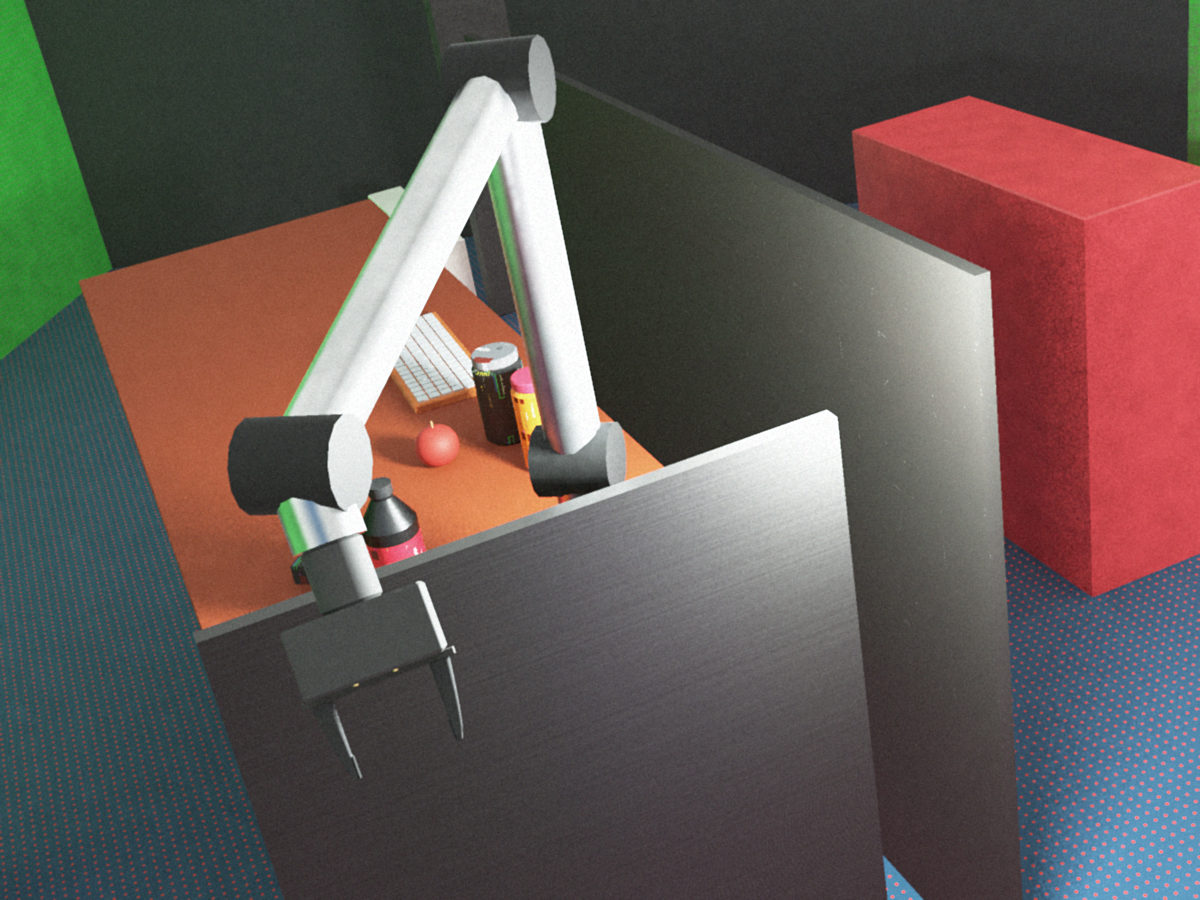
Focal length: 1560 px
Tell me if the spot at 690,660 is farther away than the jar at 496,390.
=> no
Tell me if the spot at 149,245 is farther away than the spot at 440,357.
=> yes
Tell me if the keyboard at 433,366 is farther away than the spot at 527,428.
=> yes
